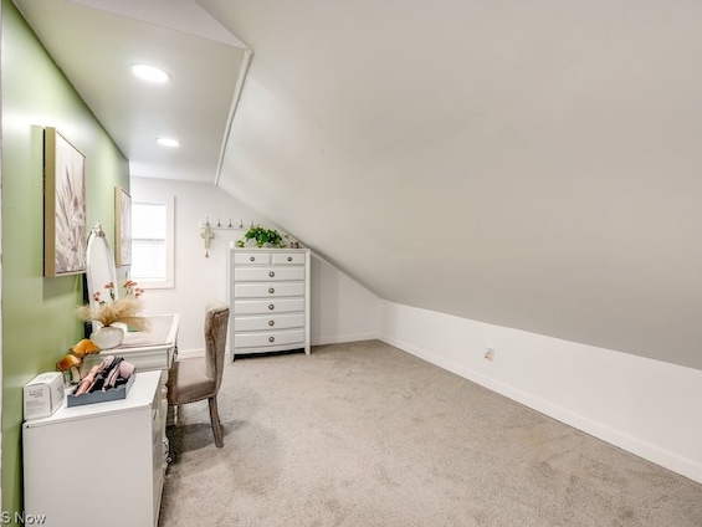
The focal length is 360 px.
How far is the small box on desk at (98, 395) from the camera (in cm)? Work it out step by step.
Edges: (66, 405), (131, 386)
Physical span ≈ 28.6 cm
Span in the image = sqrt((131 - 66)^2 + (405 - 386)^2) = 68 px
Depth = focal length * physical span / span in the image = 360 * 28.6 / 68 = 151.4 cm
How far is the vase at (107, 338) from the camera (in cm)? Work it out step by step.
Edges: (90, 337), (124, 337)
Physical span ≈ 18.6 cm
Span in the image = 124 - 90 = 34 px
Depth = focal length * physical span / span in the image = 360 * 18.6 / 34 = 196.9 cm
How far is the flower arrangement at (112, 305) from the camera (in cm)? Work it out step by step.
Edges: (77, 310), (142, 310)
Physical span ≈ 35.6 cm
Span in the image = 142 - 77 = 65 px
Depth = focal length * physical span / span in the image = 360 * 35.6 / 65 = 197.2 cm
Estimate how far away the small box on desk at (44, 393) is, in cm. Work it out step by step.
Edges: (43, 373), (43, 418)
Physical span ≈ 17.7 cm
Span in the image = 418 - 373 = 45 px
Depth = focal length * physical span / span in the image = 360 * 17.7 / 45 = 141.6 cm
